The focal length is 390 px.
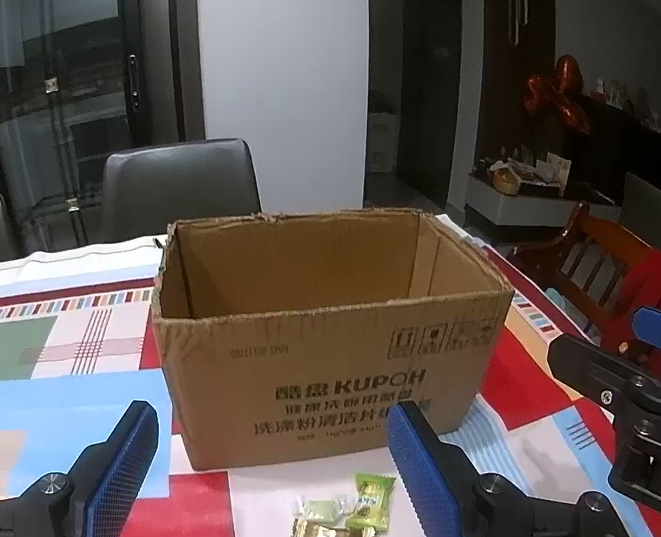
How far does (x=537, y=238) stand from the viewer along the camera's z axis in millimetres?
2406

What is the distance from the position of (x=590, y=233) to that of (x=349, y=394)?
789mm

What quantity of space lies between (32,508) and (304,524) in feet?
0.725

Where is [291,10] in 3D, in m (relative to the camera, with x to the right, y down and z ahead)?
(-0.096, -0.875, 1.099)

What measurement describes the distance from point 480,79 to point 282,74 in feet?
5.230

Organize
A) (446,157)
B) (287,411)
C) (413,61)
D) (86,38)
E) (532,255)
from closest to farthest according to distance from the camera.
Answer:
(287,411), (532,255), (86,38), (446,157), (413,61)

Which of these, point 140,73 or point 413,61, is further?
point 413,61

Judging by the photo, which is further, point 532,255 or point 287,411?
point 532,255

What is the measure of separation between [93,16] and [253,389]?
4.785ft

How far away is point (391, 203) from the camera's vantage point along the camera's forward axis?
115.75 inches

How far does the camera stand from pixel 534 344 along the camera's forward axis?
0.423 meters

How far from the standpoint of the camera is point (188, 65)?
1107 millimetres

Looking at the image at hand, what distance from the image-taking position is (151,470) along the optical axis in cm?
25.0

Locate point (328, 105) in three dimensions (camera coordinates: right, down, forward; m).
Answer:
(0.009, -0.584, 1.305)

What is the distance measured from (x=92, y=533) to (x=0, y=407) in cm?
36.9

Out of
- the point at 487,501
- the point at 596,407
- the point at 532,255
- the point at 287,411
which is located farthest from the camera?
the point at 532,255

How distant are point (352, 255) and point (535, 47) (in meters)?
2.637

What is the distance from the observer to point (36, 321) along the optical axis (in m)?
0.399

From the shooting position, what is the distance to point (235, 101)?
3.955 ft

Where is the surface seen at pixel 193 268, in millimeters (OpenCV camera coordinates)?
(-118, -1, 323)

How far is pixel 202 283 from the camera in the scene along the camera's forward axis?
0.332m

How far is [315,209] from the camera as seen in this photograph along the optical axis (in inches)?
58.47

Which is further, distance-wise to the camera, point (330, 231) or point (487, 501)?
point (330, 231)
